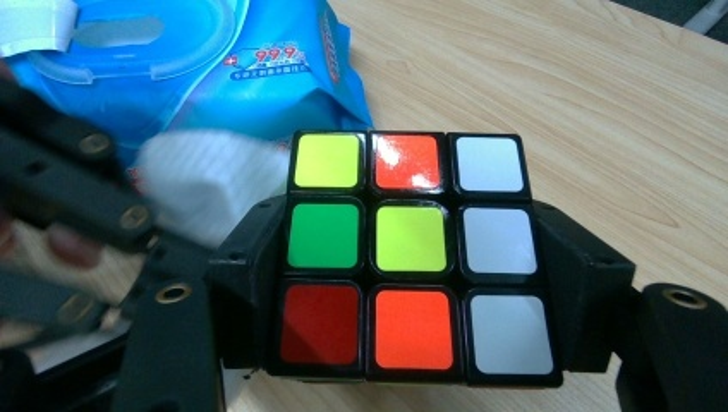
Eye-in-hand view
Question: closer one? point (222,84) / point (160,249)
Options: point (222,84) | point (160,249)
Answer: point (160,249)

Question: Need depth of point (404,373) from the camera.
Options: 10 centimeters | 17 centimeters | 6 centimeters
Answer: 6 centimeters

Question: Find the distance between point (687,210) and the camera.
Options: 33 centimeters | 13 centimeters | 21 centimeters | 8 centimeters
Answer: 21 centimeters

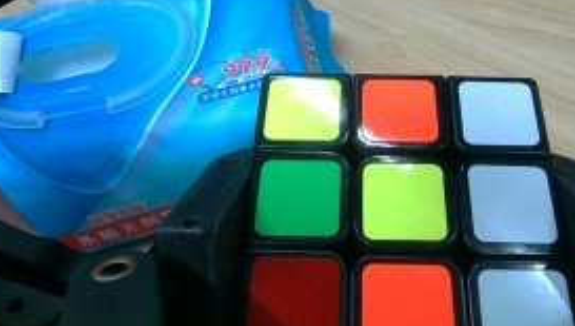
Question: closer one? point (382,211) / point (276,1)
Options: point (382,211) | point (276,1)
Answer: point (382,211)

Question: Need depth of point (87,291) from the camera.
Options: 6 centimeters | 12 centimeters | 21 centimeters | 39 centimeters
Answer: 6 centimeters

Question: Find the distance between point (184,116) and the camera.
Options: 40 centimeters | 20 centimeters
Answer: 20 centimeters

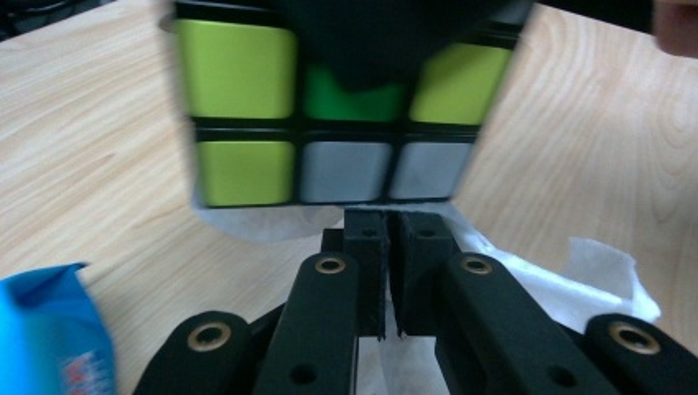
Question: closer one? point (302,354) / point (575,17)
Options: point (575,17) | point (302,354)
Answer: point (302,354)

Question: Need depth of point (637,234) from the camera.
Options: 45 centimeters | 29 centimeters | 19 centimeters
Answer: 19 centimeters

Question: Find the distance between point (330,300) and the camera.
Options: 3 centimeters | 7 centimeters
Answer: 7 centimeters

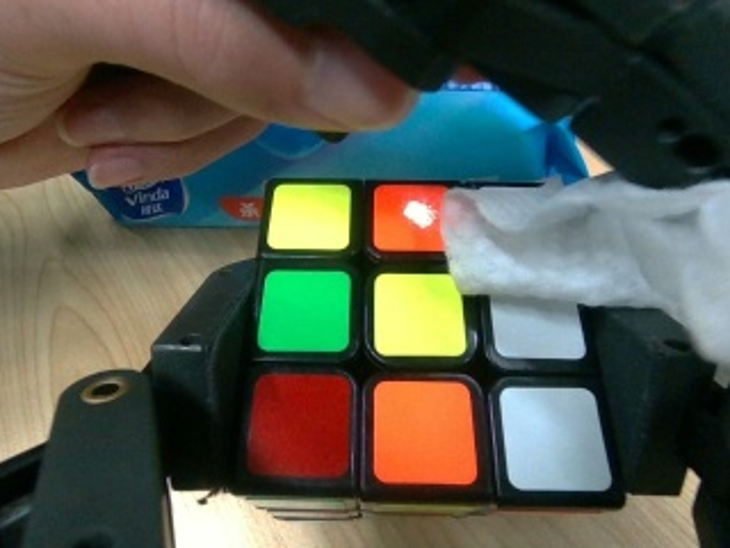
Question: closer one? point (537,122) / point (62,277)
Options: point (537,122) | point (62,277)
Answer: point (537,122)

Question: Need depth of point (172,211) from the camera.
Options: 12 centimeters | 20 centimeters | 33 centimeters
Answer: 20 centimeters

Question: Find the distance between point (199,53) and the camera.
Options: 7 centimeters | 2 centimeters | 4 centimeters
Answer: 7 centimeters

